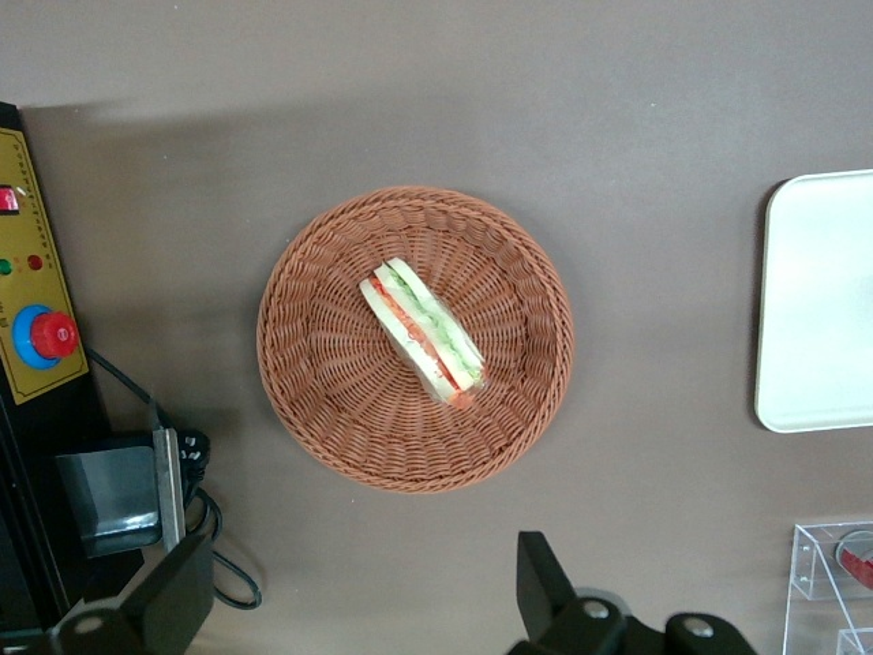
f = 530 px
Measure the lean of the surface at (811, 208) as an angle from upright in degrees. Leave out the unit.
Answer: 90
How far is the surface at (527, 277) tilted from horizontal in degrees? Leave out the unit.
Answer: 64
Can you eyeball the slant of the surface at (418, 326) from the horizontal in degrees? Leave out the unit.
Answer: 44
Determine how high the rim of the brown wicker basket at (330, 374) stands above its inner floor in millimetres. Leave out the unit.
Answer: 42
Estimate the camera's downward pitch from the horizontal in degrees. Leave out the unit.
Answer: 78
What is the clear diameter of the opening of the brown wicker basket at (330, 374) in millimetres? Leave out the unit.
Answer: 271
